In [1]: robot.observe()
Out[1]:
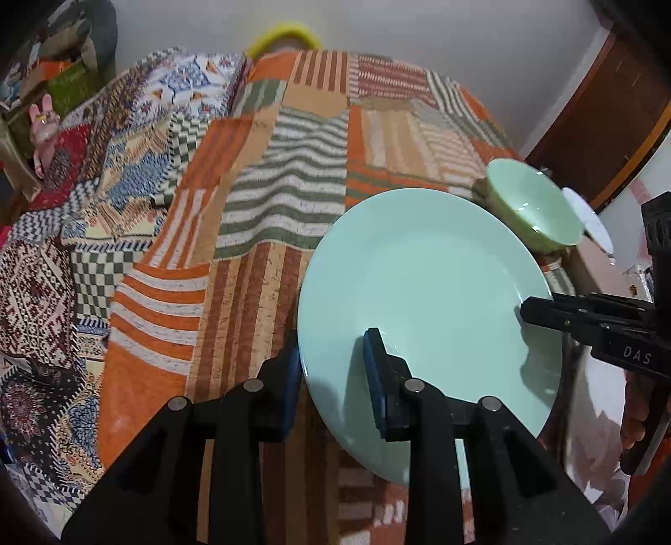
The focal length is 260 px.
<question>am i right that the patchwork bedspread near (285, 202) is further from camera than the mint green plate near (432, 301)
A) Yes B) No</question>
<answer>A) Yes</answer>
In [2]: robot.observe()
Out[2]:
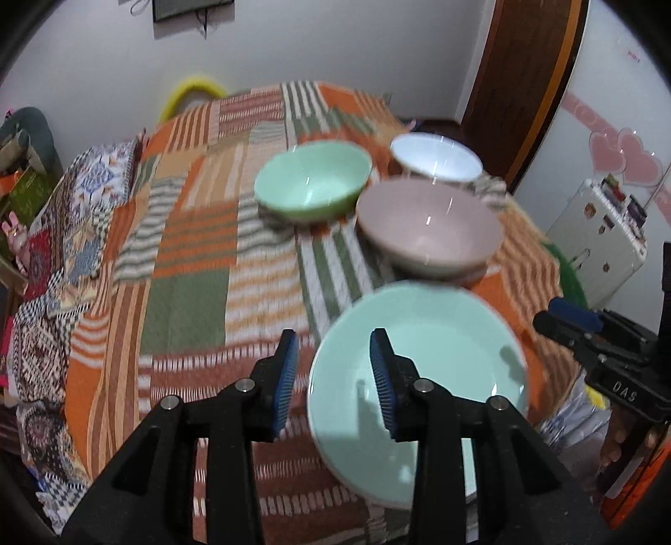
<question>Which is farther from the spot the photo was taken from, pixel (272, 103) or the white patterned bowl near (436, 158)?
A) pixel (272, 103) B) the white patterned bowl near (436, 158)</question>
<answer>A) pixel (272, 103)</answer>
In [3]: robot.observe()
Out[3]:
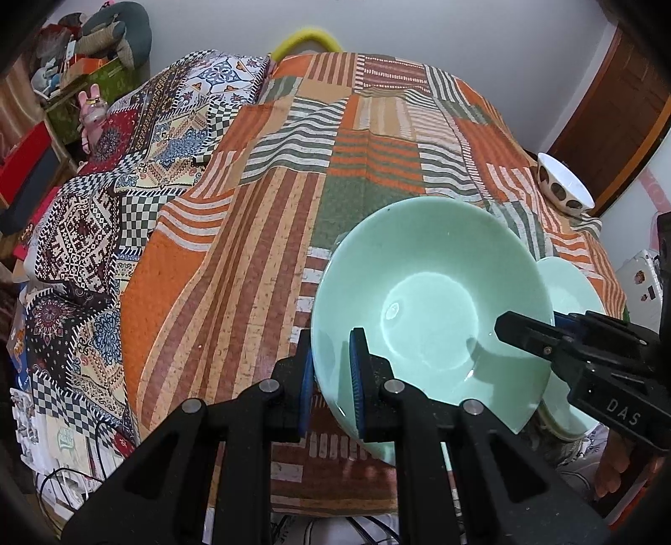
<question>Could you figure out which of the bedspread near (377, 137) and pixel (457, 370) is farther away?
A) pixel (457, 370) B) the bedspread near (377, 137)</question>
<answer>B) the bedspread near (377, 137)</answer>
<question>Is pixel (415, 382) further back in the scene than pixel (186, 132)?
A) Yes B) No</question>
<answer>B) No</answer>
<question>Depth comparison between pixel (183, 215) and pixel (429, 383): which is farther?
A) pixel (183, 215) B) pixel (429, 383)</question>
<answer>A) pixel (183, 215)</answer>
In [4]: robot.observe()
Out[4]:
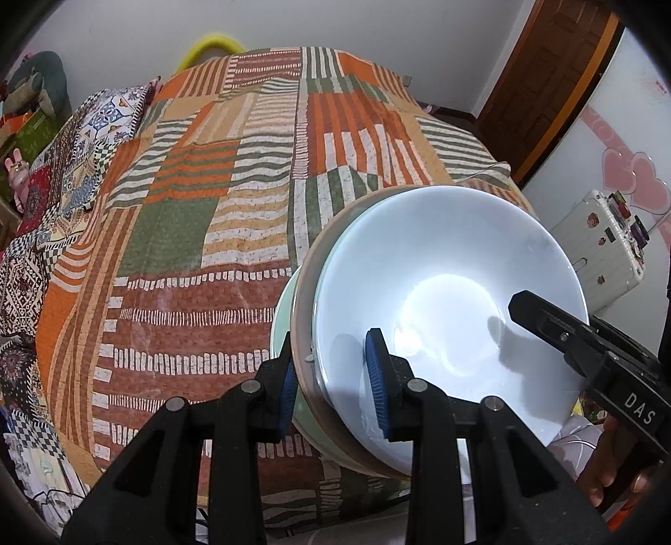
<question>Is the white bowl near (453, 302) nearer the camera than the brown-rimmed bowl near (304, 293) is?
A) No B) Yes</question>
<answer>A) No</answer>
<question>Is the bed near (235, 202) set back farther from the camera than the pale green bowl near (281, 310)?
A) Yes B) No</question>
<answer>A) Yes</answer>
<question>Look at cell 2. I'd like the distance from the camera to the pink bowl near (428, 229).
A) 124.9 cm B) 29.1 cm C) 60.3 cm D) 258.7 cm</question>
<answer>B) 29.1 cm</answer>
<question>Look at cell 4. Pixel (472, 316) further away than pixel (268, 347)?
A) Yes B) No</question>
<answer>B) No</answer>
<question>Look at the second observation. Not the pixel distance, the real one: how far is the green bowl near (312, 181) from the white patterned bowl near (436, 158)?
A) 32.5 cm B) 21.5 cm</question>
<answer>B) 21.5 cm</answer>
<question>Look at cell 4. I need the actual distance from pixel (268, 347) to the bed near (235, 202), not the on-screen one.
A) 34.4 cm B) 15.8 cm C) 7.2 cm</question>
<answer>B) 15.8 cm</answer>
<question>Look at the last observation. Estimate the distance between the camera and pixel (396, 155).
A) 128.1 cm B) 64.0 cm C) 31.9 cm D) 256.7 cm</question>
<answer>C) 31.9 cm</answer>
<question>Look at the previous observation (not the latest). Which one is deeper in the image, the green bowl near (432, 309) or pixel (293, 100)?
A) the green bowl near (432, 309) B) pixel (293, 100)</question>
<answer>B) pixel (293, 100)</answer>
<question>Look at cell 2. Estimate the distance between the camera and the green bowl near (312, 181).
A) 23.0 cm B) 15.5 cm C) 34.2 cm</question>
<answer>C) 34.2 cm</answer>
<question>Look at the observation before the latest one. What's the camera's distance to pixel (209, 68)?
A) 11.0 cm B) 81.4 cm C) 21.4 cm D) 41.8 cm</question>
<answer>D) 41.8 cm</answer>
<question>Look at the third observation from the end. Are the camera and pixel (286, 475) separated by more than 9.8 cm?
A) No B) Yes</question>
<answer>B) Yes</answer>
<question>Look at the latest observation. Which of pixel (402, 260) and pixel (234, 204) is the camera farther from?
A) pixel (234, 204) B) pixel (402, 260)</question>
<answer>A) pixel (234, 204)</answer>
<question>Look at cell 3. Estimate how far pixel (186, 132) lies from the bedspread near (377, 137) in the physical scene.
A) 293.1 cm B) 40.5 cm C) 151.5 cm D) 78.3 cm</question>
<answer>B) 40.5 cm</answer>
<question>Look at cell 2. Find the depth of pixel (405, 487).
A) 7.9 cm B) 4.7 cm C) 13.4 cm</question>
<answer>C) 13.4 cm</answer>
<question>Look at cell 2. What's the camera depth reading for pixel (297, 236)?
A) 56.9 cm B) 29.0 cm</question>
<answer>B) 29.0 cm</answer>
